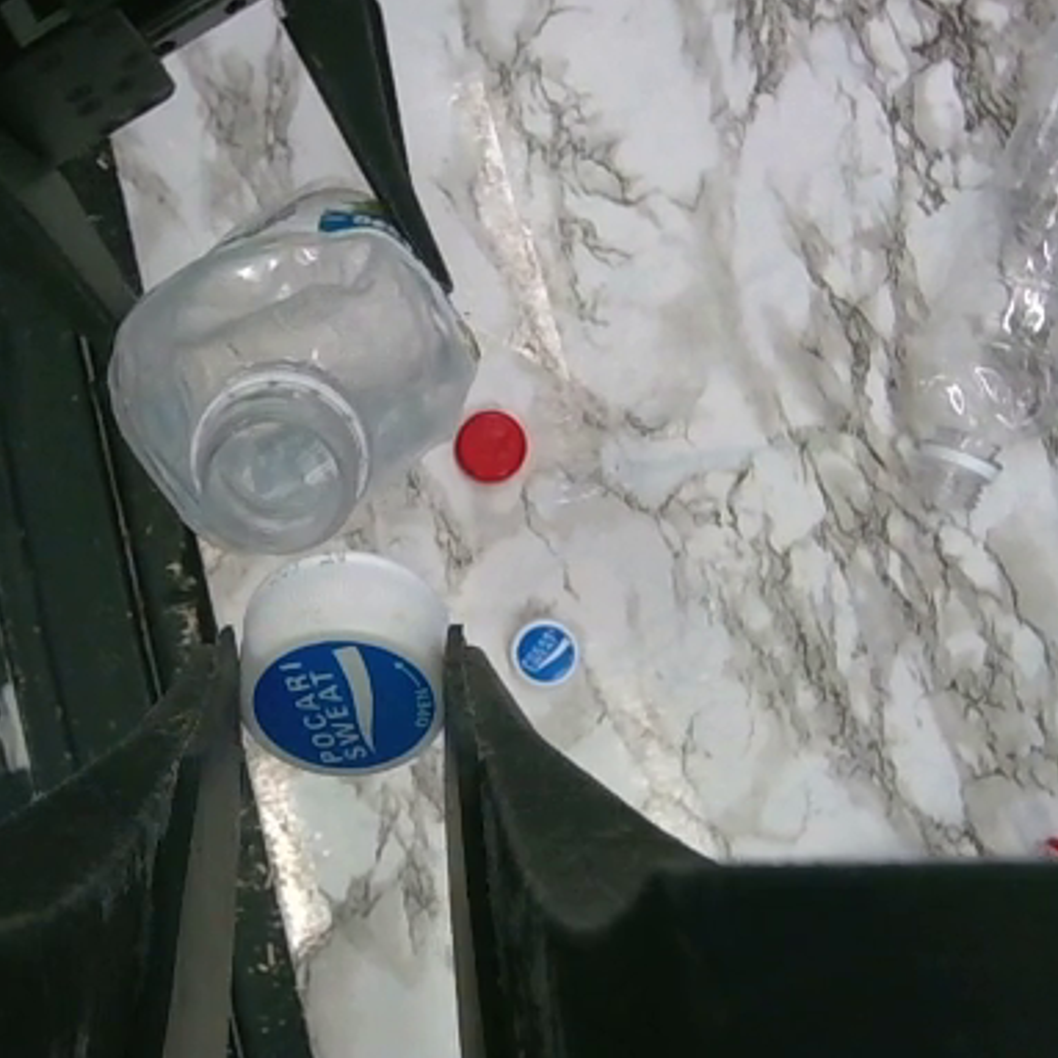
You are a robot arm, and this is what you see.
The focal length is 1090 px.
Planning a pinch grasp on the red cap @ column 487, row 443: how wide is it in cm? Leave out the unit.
3.1

